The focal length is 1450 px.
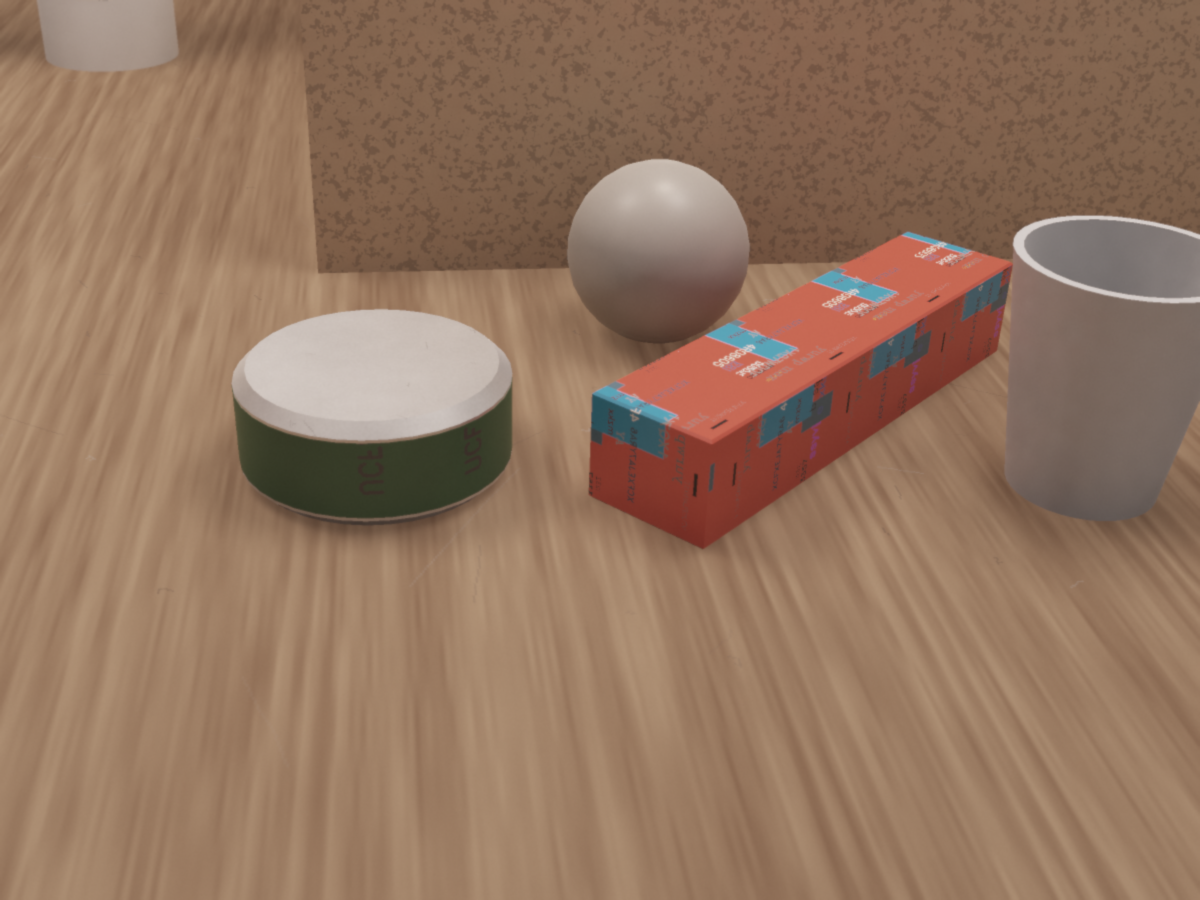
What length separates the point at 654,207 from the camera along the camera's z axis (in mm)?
503

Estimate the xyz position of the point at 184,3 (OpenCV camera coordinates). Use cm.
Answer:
(-28.3, -30.4, 99.0)

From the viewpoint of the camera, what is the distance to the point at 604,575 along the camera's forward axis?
410 millimetres

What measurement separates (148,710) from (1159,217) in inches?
18.76

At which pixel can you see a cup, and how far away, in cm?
[1100,362], 41.3 cm

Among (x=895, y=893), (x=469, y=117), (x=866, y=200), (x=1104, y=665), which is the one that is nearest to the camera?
(x=895, y=893)

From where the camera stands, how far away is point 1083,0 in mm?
577

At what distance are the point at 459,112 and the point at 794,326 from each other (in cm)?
17.6

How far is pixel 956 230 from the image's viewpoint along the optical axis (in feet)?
2.03

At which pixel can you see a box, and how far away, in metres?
(792,386), 0.436 metres

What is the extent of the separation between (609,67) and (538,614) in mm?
260

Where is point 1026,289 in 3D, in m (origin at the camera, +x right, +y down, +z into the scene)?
(0.124, -0.047, 0.423)

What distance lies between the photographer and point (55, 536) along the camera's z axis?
0.42 m

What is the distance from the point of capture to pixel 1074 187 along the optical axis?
61.7 cm

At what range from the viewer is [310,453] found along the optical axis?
0.41 metres

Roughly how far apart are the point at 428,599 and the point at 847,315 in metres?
0.18

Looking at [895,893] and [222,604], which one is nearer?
[895,893]

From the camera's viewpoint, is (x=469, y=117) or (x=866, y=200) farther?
(x=866, y=200)

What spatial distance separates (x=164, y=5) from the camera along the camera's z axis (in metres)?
0.85
